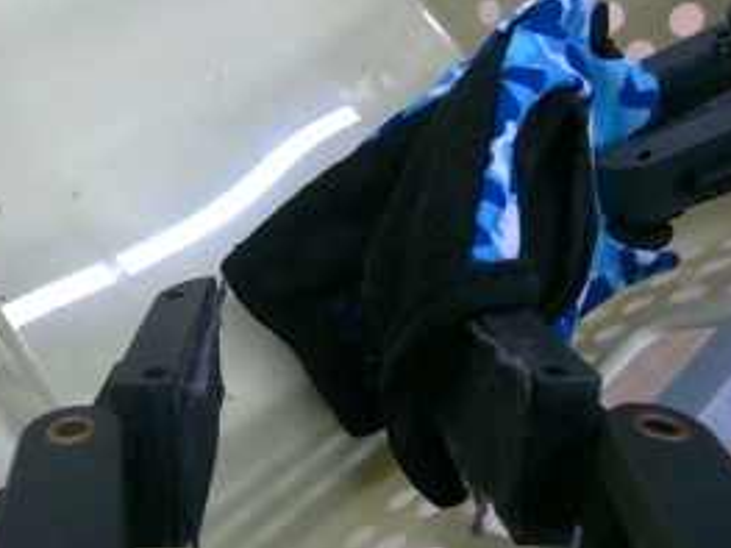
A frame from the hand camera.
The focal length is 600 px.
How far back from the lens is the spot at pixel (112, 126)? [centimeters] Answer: 17.8 centimeters
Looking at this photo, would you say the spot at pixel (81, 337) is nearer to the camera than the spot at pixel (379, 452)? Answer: yes
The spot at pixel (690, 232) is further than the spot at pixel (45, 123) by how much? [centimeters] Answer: 3.9 centimeters
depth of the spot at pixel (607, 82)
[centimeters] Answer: 14.7 centimeters
